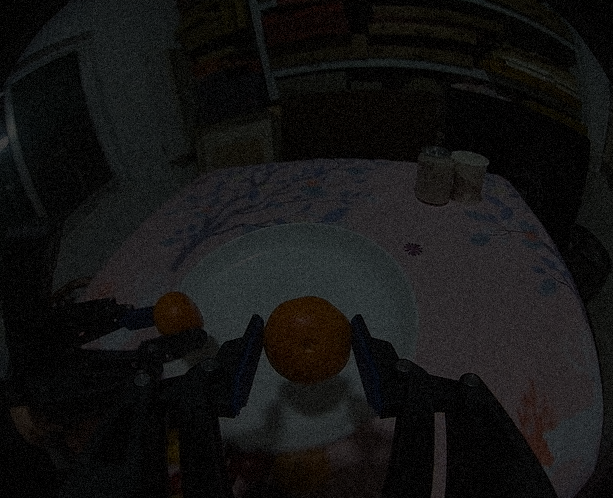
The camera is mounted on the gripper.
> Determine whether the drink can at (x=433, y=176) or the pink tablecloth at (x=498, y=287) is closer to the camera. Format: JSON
{"estimate": "pink tablecloth"}
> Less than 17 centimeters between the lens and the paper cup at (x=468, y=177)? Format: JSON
{"estimate": false}
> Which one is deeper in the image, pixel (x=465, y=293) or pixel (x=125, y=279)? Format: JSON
{"estimate": "pixel (x=125, y=279)"}
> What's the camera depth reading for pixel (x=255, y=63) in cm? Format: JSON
{"estimate_cm": 110.7}
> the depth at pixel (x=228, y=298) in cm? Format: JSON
{"estimate_cm": 26.5}
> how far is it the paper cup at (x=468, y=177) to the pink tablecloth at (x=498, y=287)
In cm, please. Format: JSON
{"estimate_cm": 19.7}
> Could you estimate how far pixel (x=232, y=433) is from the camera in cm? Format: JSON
{"estimate_cm": 13.5}
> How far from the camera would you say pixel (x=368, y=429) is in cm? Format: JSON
{"estimate_cm": 15.0}
